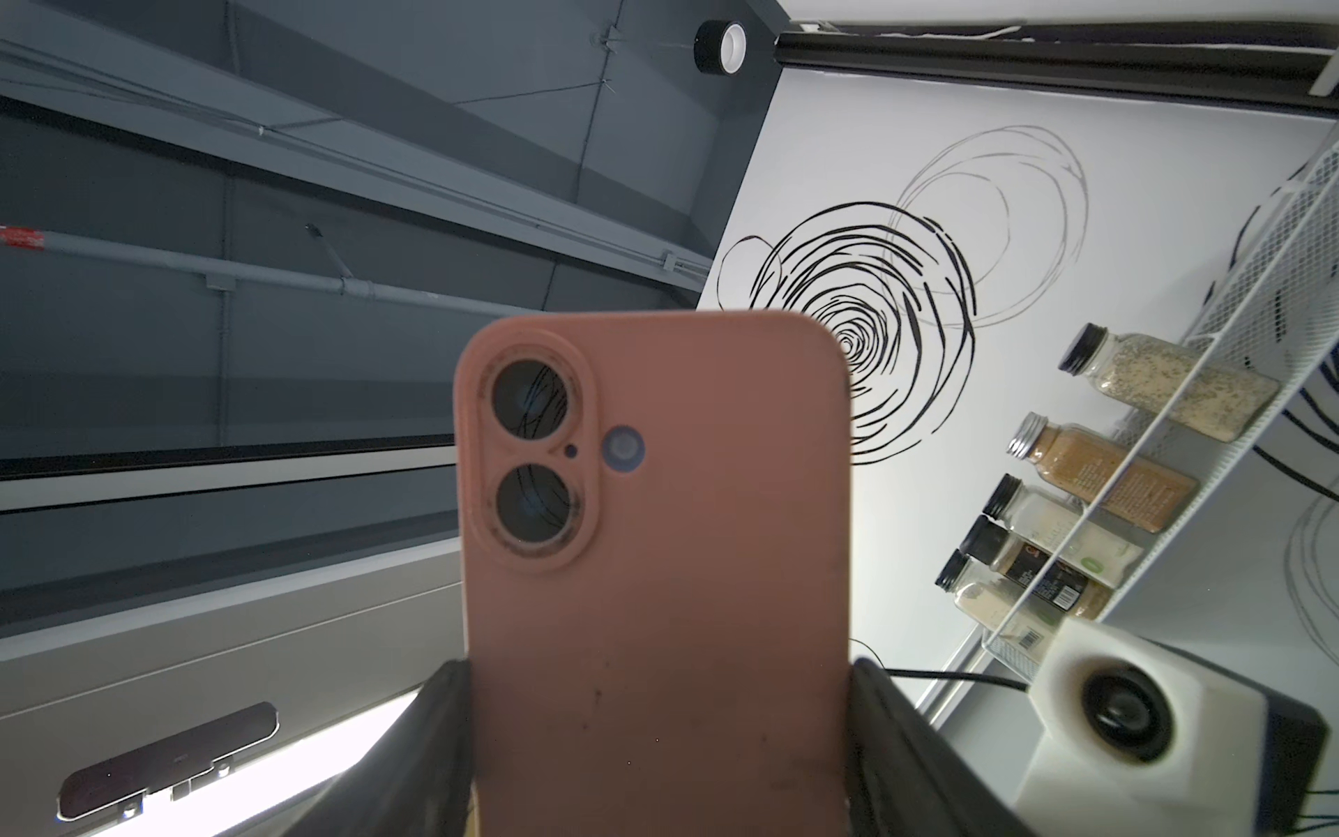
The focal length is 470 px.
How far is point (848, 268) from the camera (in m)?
0.62
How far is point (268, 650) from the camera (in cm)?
175.5
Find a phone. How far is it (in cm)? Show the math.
Location: (653, 580)
Edge pixels: (464, 574), (849, 574)
Apparent size = 849 - 464 = 385 px
Physical size ≈ 6.9 cm
Depth = focal length * physical size / apparent size = 470 * 6.9 / 385 = 8.4 cm
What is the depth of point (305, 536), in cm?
212.2
